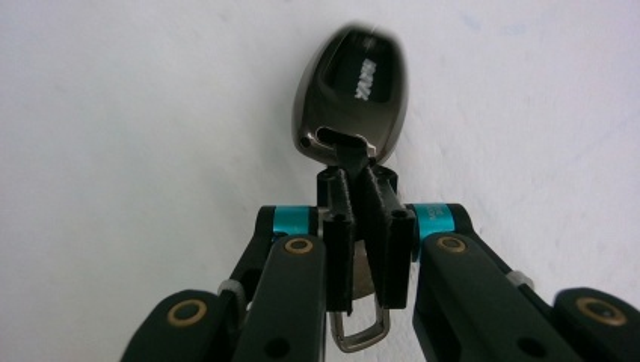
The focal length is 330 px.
Operator: Can you tell how far the spot at pixel (587,36) is from the camera? Answer in inches. Format: JSON
Robot: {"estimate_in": 6.6}
Operator: Point to the dark key fob. Format: JSON
Robot: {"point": [353, 98]}
Operator: I'd like the distance from the camera to the spot at pixel (181,21). Answer in inches. Format: JSON
Robot: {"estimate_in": 5.7}
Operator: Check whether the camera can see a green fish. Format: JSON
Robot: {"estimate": false}
